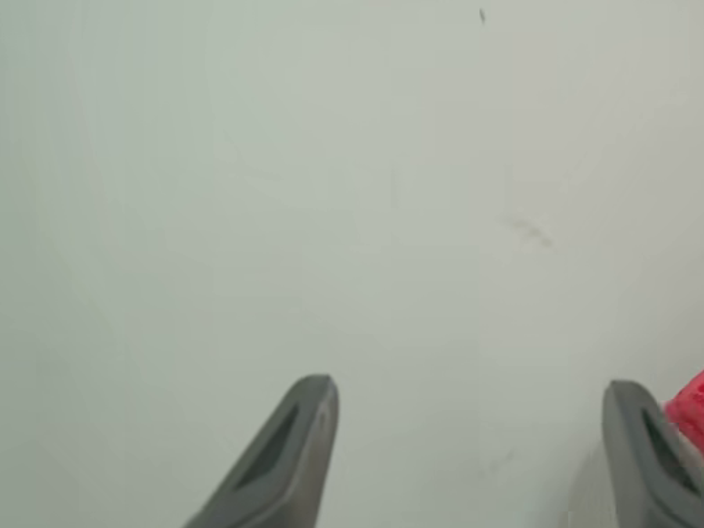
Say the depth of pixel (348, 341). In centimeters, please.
59.3 cm
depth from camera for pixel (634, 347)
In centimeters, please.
55.5 cm
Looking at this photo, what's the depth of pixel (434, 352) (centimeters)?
58.4 cm
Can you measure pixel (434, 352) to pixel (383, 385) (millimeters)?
57 mm
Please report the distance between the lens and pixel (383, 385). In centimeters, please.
60.0 cm
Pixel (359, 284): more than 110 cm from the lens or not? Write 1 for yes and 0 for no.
0
